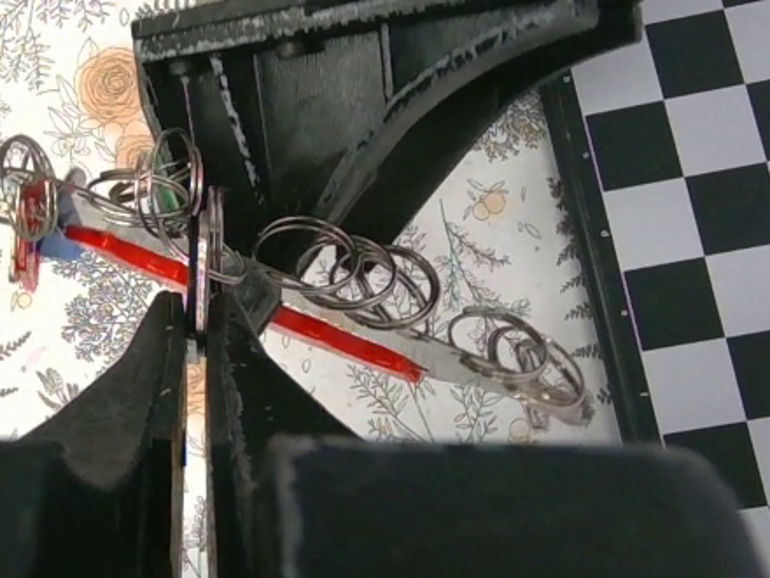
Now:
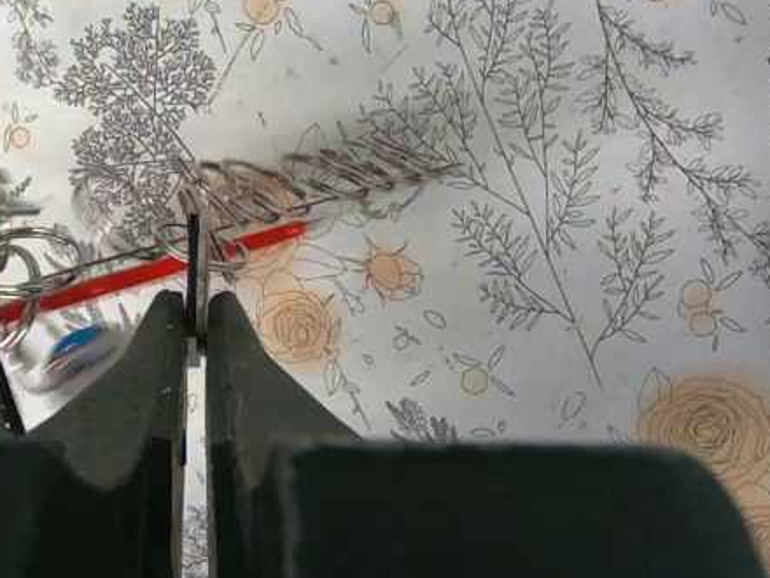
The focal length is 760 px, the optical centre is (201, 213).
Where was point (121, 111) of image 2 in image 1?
[104, 283]
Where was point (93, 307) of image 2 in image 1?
hidden
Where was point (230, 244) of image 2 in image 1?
hidden
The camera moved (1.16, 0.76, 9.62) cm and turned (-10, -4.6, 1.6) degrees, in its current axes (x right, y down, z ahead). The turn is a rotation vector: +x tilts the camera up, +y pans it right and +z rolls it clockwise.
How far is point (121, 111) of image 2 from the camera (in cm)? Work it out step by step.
In image 1: (104, 283)
Lens distortion: small
Corrected for the turn = (104, 283) rotated by (10, 4.6, -1.6) degrees = (166, 152)
Disparity in x = 166 - 121 = 45 px
Pixels from centre = 166 - 201 = -35 px
Depth = (focal length · move right - pixels from centre · move ahead) / disparity = (760 · 1.16 - (-35) · 9.62) / 45 = (881.6 - (-336.7)) / 45 = 1218.3 / 45 = 27.1 cm
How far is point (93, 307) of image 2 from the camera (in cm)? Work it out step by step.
In image 1: hidden, so can't triangulate
Depth by eye ≈ 28.8 cm
